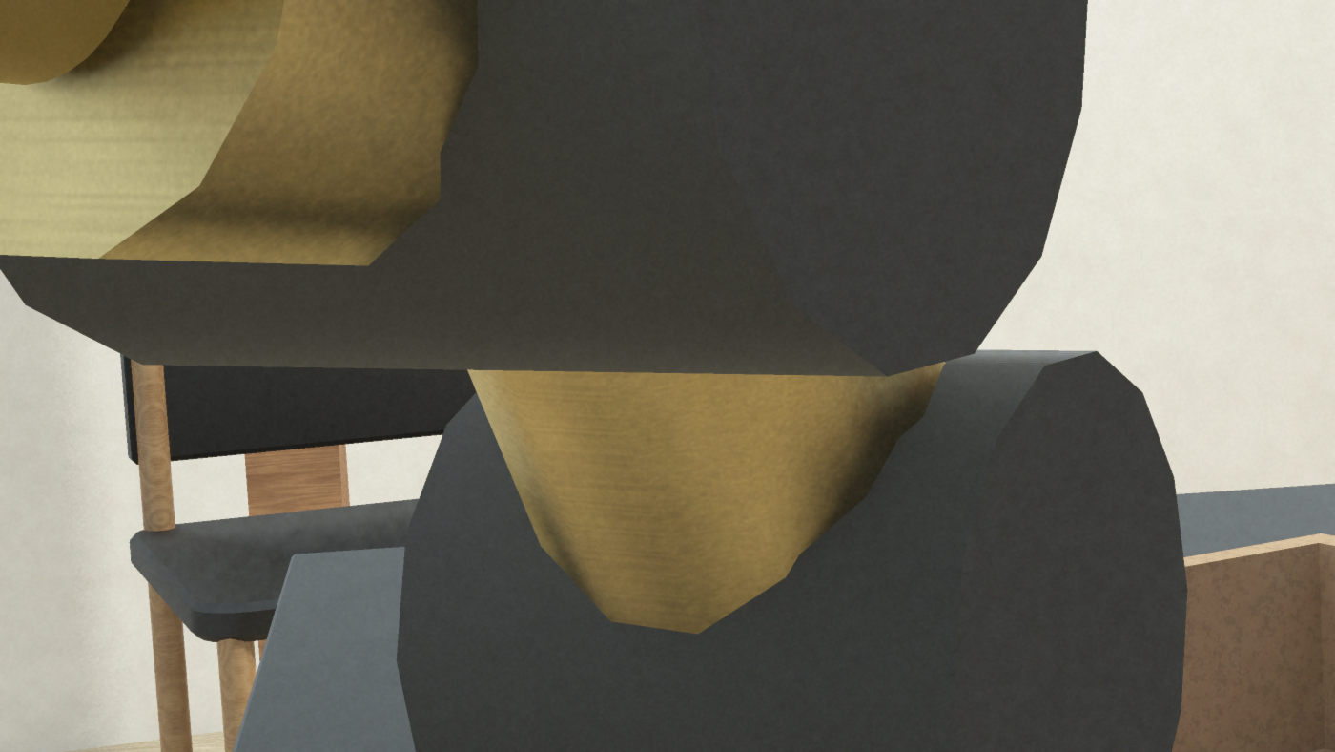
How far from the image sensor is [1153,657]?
52.0cm

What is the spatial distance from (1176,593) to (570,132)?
270 mm

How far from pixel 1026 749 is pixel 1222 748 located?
1.601 feet

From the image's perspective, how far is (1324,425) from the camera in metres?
4.147

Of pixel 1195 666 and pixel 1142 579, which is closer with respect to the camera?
pixel 1142 579

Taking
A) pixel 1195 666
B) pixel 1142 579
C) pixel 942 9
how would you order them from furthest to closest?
pixel 1195 666
pixel 1142 579
pixel 942 9

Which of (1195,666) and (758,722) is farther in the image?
(1195,666)

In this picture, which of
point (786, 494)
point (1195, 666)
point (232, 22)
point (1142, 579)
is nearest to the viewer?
point (232, 22)

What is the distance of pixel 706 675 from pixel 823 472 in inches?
1.63

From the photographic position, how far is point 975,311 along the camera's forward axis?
0.334 m

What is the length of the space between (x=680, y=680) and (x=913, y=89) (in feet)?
0.585

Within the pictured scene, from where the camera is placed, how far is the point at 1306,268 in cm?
411.3

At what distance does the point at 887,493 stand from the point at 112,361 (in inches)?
125.82

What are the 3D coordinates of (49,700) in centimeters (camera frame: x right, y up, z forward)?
(-79.6, -41.8, 358.5)

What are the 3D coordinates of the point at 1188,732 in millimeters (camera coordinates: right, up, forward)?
(174, -119, 930)

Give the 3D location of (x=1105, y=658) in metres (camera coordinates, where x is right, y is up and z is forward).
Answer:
(0.079, -0.051, 0.500)

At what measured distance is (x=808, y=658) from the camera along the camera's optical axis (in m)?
0.461

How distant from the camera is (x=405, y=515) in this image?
246.3 centimetres

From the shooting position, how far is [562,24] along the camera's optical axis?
0.939 ft

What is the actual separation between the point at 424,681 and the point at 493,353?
7.05 inches

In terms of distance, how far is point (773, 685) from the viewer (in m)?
0.464

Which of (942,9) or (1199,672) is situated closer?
(942,9)

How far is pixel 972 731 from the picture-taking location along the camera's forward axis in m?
0.453
